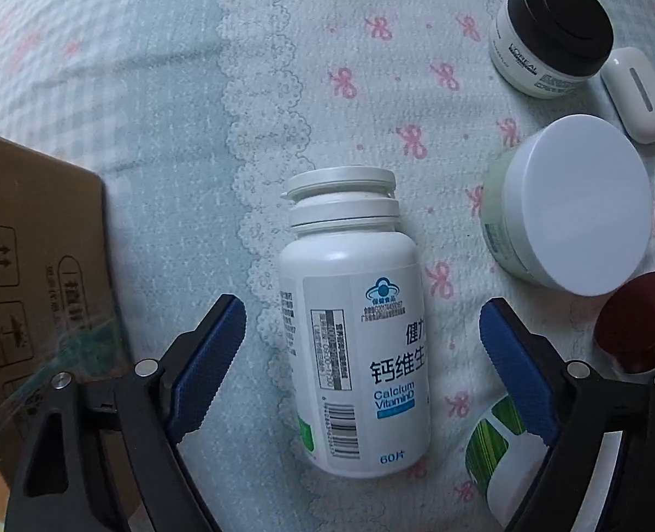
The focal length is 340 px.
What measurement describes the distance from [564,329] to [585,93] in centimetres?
11.6

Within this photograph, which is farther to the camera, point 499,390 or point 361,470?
point 499,390

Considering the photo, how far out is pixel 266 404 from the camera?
13.6 centimetres

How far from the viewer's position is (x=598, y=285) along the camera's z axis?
8.3 centimetres

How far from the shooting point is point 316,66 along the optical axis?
120 mm

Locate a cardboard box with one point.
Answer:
(20, 270)

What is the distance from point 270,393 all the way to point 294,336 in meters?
0.043

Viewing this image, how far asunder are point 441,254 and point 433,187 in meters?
0.026

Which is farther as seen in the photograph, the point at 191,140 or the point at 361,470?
the point at 191,140

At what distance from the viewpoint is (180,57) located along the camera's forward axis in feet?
0.404

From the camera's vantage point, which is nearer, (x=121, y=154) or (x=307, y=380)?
(x=307, y=380)

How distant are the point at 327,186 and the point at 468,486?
6.37 inches

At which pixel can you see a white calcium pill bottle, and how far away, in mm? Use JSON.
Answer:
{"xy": [356, 330], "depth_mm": 98}

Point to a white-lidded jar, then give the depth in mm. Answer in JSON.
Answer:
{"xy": [569, 210], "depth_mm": 83}

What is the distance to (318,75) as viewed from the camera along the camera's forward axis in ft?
0.394

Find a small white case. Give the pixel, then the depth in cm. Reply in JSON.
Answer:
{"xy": [637, 93], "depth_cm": 9.4}

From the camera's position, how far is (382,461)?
0.103 meters

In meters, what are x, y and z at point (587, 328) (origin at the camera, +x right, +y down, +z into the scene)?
(0.121, 0.035, 0.123)

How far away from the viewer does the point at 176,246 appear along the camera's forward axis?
0.133m

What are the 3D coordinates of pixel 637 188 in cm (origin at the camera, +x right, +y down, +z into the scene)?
(10.8, -2.2, 7.8)

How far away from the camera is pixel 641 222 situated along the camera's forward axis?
0.079m

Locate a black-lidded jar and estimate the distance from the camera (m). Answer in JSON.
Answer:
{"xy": [553, 33], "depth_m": 0.080}

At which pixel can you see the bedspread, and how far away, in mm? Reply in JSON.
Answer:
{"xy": [146, 68], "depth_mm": 124}
